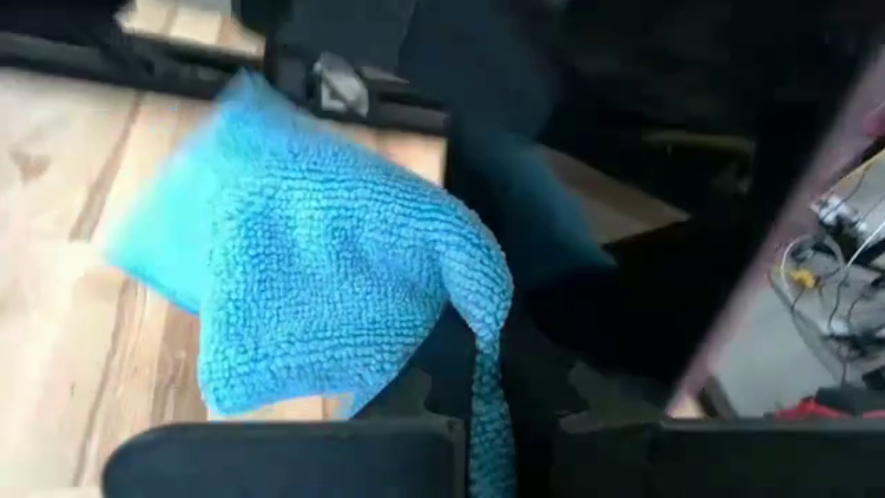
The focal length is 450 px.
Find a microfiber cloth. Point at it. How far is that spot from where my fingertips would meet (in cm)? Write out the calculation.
Where the fingertips would meet: pixel (485, 327), depth ~ 10.9 cm
Microfiber cloth: pixel (318, 251), depth ~ 10.8 cm
Ahead = object depth - fingertip depth = 10.8 - 10.9 = -0.1 cm
Right of the fingertips ~ -4.0 cm
Down from the fingertips ~ -1.9 cm
Distance = sqrt(ahead**2 + right**2 + down**2) = sqrt((-0.1)**2 + (-4.0)**2 + (-1.9)**2) = 4.4 cm
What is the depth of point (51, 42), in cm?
39.4
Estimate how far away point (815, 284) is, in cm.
206.8
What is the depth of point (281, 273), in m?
0.108
